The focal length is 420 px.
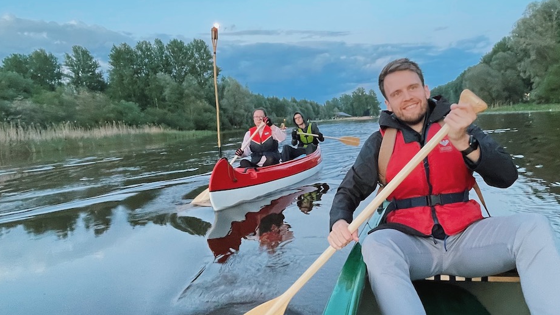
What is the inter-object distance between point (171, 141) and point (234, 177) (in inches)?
785

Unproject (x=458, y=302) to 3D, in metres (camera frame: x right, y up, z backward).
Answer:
(0.96, -0.78, -2.21)

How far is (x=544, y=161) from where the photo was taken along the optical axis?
829 centimetres

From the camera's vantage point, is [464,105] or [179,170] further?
[179,170]

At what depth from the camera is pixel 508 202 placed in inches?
212

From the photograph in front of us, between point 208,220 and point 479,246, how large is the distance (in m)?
4.79

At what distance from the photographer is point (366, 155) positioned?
2456 millimetres

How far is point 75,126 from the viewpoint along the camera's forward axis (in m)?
30.3

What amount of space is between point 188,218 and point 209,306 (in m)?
3.10

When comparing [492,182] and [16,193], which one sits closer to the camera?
[492,182]

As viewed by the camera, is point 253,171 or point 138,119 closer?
point 253,171

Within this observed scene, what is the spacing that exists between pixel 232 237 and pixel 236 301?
187 centimetres

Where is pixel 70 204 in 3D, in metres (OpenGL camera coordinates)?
(-3.67, -0.81, -7.88)

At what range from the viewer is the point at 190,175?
35.0 feet

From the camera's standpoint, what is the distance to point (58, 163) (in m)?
14.5

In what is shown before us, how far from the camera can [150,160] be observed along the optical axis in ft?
48.2

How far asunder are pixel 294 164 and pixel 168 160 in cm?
738

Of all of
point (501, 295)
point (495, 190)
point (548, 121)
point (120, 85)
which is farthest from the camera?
point (120, 85)

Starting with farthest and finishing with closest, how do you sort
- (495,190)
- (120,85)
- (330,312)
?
(120,85) → (495,190) → (330,312)

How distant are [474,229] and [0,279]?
4640mm

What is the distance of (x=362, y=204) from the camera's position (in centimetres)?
625

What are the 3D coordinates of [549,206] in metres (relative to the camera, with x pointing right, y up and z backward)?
(3.38, -0.61, -5.00)

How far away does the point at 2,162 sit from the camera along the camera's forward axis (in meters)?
15.4
